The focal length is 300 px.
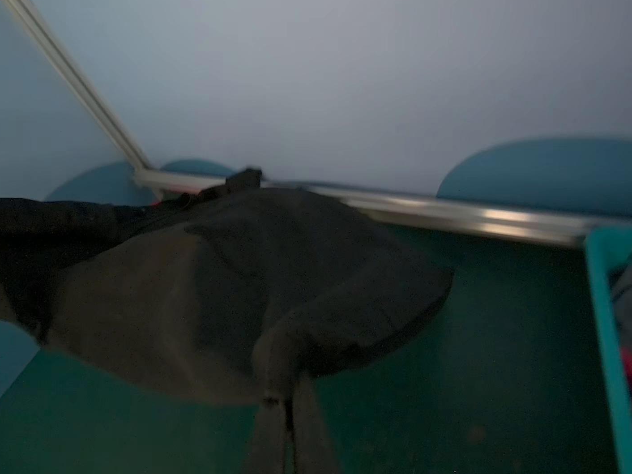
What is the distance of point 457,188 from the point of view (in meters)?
0.528

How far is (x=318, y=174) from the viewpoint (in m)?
0.611

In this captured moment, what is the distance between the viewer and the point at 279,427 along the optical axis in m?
0.071

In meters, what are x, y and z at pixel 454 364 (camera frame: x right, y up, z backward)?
(0.190, -0.165, -0.457)

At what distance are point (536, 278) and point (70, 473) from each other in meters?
0.796

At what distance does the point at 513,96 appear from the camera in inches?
15.53

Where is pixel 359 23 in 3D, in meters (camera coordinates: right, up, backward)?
(0.053, 0.256, -0.380)

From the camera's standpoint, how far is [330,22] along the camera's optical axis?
38.8 cm

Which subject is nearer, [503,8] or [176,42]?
[503,8]

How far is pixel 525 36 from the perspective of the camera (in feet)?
1.128

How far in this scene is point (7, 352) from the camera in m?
0.596

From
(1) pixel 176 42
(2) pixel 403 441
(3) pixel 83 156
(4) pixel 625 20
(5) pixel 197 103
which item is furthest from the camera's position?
(3) pixel 83 156

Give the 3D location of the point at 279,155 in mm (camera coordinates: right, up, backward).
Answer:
(-79, 158, -611)

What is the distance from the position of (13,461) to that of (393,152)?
84.5 centimetres

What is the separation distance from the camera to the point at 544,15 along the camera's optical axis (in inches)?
12.84

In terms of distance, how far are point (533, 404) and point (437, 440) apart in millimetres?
124

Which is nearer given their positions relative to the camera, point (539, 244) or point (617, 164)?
point (617, 164)

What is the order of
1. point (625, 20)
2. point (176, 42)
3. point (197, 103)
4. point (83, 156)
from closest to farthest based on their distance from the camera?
1. point (625, 20)
2. point (176, 42)
3. point (197, 103)
4. point (83, 156)

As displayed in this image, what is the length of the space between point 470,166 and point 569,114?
0.124 m

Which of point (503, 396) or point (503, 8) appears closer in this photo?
point (503, 8)

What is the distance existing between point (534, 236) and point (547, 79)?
0.210 meters

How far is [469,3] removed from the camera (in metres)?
0.334

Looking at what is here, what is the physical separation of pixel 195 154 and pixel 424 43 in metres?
0.541
